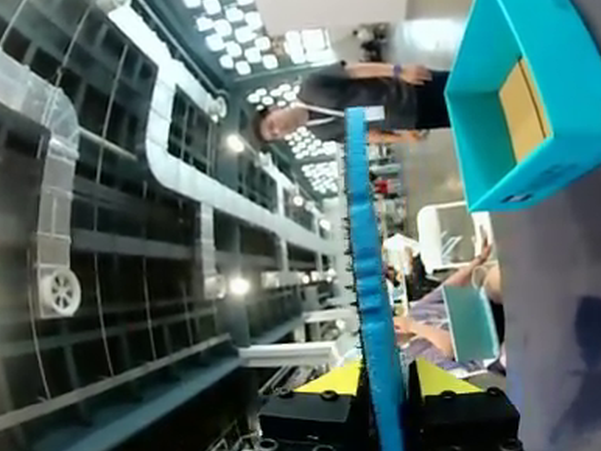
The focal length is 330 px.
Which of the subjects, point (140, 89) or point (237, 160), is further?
point (237, 160)

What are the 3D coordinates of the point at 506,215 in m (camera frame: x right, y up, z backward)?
(0.500, 0.029, -0.688)

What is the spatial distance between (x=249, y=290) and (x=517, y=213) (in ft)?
24.176

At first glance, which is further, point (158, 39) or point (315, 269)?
point (315, 269)

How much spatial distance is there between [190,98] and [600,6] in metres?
6.926

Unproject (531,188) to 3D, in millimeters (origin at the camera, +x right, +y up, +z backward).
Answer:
(370, 65, -434)

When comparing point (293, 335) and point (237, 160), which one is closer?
point (237, 160)

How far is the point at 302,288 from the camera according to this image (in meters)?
8.178

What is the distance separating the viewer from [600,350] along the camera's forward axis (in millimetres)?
319

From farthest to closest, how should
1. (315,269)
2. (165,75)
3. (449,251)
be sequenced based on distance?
1. (315,269)
2. (165,75)
3. (449,251)

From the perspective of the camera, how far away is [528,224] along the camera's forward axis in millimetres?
569

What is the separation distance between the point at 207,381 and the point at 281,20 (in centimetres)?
675.0

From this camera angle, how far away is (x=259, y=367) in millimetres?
7263

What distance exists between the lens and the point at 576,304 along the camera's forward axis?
0.395m

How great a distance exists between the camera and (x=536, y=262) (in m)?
0.549

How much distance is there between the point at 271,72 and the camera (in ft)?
23.706

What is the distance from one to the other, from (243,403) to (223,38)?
813.6 cm

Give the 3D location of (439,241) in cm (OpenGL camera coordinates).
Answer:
(97.0, -11.3, -214.5)

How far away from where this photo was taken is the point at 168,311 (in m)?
5.833

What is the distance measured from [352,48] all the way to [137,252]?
5897mm

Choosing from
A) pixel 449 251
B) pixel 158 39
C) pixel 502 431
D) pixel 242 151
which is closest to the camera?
pixel 502 431

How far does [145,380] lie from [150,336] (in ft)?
2.644

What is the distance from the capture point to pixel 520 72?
495 mm
